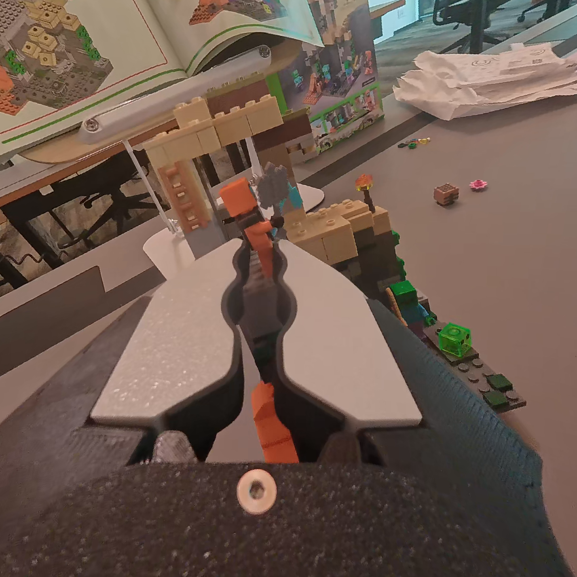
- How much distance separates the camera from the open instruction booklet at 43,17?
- 25.0 centimetres.
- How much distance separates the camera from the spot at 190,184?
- 14.2 centimetres.
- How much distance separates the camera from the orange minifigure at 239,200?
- 13.2 centimetres.
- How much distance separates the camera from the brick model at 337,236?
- 17.0 centimetres.
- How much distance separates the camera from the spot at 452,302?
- 25.1 centimetres.
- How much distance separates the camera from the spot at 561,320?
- 22.1 centimetres.
